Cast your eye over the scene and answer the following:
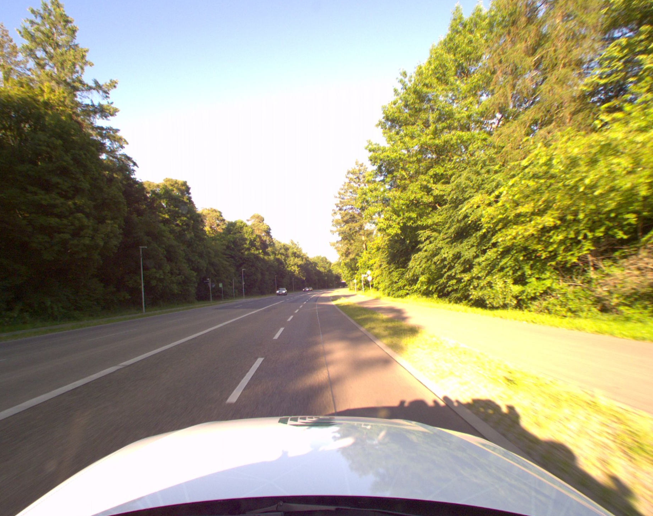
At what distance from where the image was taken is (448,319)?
14877mm

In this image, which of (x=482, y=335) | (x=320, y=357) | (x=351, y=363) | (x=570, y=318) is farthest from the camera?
(x=570, y=318)

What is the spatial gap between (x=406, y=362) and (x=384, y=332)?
15.2 feet

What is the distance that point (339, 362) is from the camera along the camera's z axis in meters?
7.10

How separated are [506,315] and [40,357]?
15.4 m

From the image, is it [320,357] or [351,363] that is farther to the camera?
[320,357]

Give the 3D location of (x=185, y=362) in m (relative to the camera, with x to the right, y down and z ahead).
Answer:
(-3.04, 2.23, 7.06)

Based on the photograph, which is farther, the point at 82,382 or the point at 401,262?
the point at 401,262

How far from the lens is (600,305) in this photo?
492 inches

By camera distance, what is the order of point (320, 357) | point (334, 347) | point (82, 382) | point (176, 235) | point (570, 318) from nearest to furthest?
point (82, 382) < point (320, 357) < point (334, 347) < point (570, 318) < point (176, 235)

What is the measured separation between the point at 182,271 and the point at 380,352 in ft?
113

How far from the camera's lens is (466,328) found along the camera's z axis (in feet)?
39.2

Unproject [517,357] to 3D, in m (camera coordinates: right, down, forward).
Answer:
(3.82, 2.01, 7.15)

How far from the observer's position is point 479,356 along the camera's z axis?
7.24m

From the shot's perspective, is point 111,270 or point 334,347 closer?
point 334,347

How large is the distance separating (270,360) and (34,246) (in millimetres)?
17432

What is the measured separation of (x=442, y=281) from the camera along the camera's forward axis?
70.9 feet

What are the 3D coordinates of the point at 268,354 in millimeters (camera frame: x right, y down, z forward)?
(-1394, 2264, 7986)

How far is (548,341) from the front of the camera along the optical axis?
8801mm

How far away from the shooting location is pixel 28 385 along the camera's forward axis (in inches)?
211

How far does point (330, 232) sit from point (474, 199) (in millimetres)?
54773

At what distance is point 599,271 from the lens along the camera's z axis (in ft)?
44.2

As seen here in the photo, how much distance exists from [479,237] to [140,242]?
25171 mm
